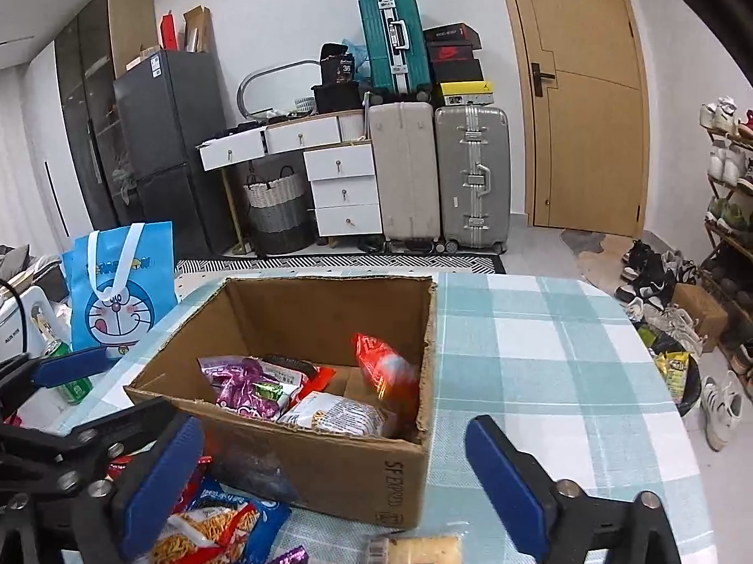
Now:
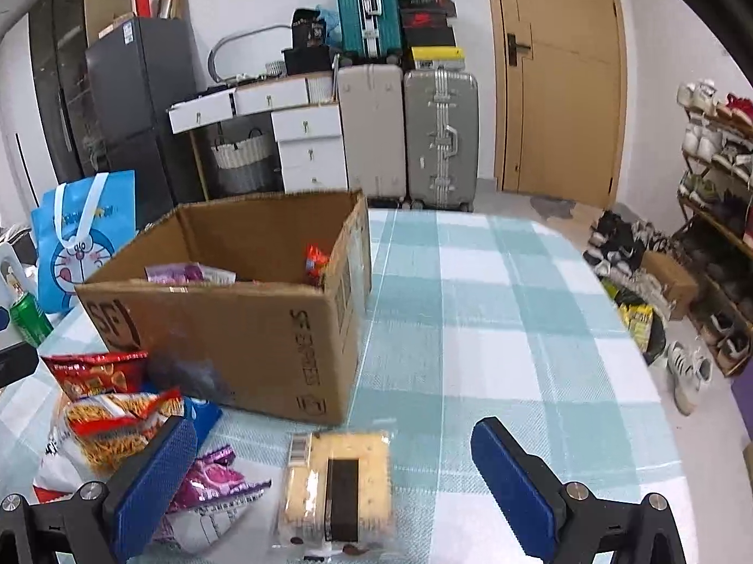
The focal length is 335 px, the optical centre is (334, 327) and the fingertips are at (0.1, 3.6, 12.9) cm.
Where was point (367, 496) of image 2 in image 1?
out of view
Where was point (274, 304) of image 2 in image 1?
[368, 453]
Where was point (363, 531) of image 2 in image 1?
out of view
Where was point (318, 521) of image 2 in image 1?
out of view
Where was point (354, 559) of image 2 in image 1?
out of view
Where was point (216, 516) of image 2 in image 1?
out of view
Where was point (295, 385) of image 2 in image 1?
[375, 504]
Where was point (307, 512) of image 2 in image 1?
out of view
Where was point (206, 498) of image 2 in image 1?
out of view
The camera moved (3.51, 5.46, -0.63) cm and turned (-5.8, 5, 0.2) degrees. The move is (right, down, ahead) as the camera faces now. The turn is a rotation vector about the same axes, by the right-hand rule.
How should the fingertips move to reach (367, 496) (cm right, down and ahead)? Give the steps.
In image 1: out of view, so can't triangulate
Depth: about 17.9 cm
Right of the camera: about 1.9 cm
Down from the camera: about 10.0 cm
From the fingertips = (right, down, depth) - fingertips = (1.9, 10.0, 17.9) - (0.1, 3.6, 12.9) = (1.8, 6.4, 5.0) cm
Between the fingers? no
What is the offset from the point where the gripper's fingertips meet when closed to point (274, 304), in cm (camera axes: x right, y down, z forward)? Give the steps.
In image 1: (368, 453)
Lens distortion: small
Corrected for the turn = (368, 453) rotated by (5.8, -5, -0.2) degrees = (338, 415)
Shift in y = 415 - 304 = 111 px
Pixels from centre = 415 - 327 = 88 px
Depth = (focal length * move down - pixels from centre * move ahead) / shift = (335 * 5.46 - 88 * (-0.63)) / 111 = (1829.1 - (-55.44)) / 111 = 1884.54 / 111 = 17.0 cm
Right of the camera = (x - centre x) * depth / focal length = (274 - 334) * 17.0 / 335 = -3.0 cm
Down from the camera = (y - centre y) * depth / focal length = (304 - 327) * 17.0 / 335 = -1.2 cm
From the fingertips = (right, down, depth) - fingertips = (-3.0, -1.2, 17.0) - (0.1, 3.6, 12.9) = (-3.1, -4.8, 4.1) cm
Between the fingers? no
